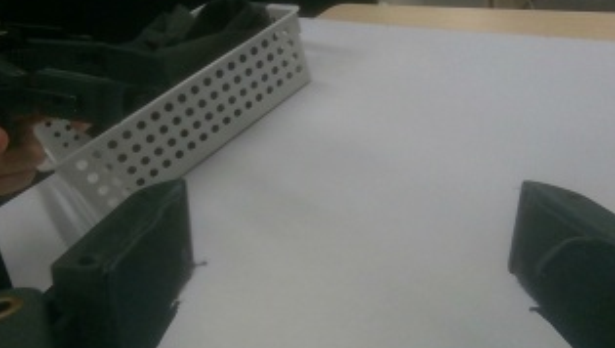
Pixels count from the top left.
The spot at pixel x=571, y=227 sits 0.076 metres from the camera.
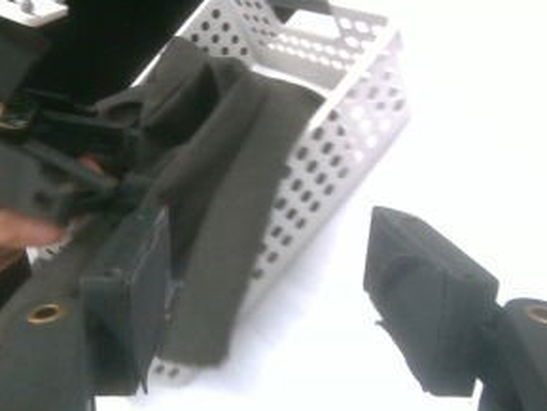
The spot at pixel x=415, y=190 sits 0.287 metres from the camera.
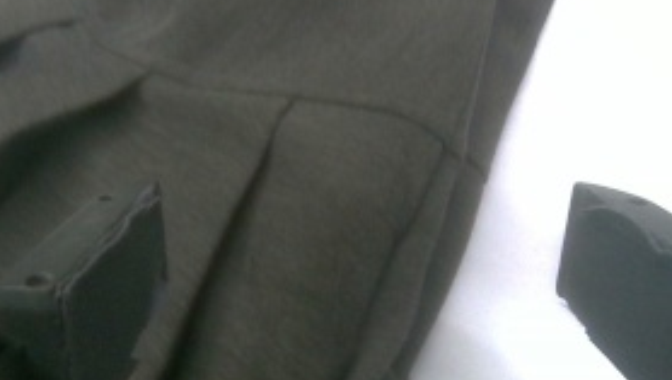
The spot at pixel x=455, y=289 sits 0.187 metres from the camera.
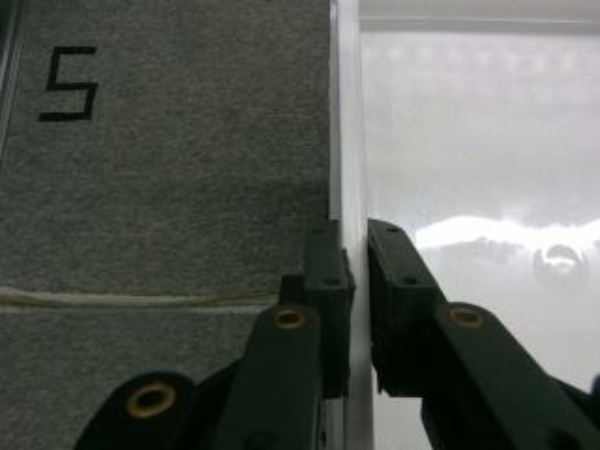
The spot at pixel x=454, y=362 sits 0.061 metres from the camera.
